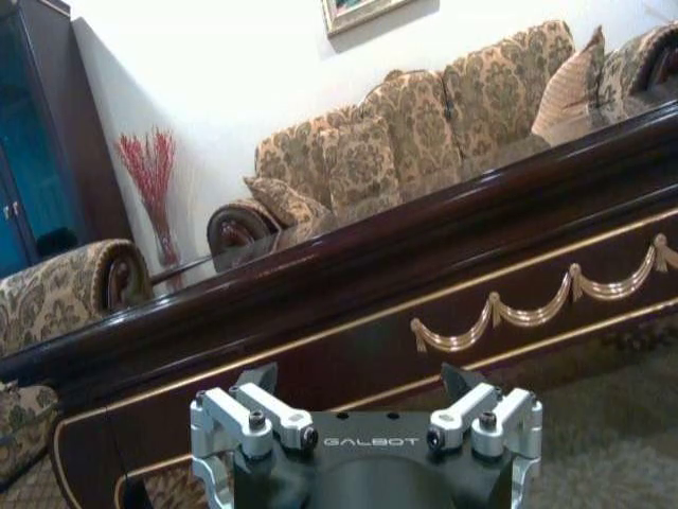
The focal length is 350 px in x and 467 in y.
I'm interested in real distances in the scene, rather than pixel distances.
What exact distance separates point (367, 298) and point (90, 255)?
118.8cm

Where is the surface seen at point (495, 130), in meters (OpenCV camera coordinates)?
(0.896, -0.567, 2.009)

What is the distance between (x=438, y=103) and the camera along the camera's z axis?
2113 mm

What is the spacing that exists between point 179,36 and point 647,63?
8.948 feet

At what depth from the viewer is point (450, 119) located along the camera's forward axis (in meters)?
2.096

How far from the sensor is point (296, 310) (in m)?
0.497

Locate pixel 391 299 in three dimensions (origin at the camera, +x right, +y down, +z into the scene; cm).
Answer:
(6.9, 4.2, 48.8)

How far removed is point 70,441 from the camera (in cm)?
55.9

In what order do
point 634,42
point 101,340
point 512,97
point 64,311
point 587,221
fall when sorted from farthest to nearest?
point 512,97
point 634,42
point 64,311
point 101,340
point 587,221

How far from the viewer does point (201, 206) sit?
2592 millimetres

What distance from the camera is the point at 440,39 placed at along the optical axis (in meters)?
2.342

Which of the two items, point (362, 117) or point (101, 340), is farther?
point (362, 117)

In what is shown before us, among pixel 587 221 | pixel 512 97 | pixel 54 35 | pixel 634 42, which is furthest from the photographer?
pixel 54 35

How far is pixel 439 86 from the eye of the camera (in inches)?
83.76

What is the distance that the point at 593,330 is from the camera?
0.463 metres

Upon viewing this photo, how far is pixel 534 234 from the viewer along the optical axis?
457 millimetres

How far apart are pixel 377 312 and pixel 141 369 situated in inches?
14.71

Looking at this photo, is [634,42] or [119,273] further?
[634,42]

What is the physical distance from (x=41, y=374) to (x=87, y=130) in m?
2.471

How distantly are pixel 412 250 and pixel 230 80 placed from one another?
94.85 inches

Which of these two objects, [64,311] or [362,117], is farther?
[362,117]

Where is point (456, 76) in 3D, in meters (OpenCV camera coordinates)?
(0.692, -0.837, 2.089)

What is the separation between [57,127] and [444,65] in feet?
8.454
